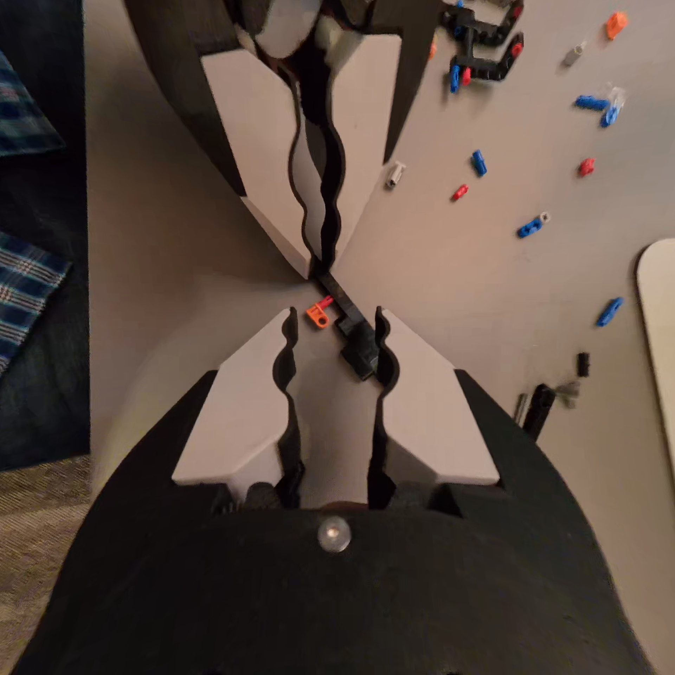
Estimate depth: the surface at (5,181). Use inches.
7.4 inches
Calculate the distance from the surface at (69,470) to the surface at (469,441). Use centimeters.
106.4 centimeters
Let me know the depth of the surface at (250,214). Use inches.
6.8 inches
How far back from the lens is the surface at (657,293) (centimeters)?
19.7 centimeters
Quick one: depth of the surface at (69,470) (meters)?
0.754 meters
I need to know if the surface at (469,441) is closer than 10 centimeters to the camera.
yep
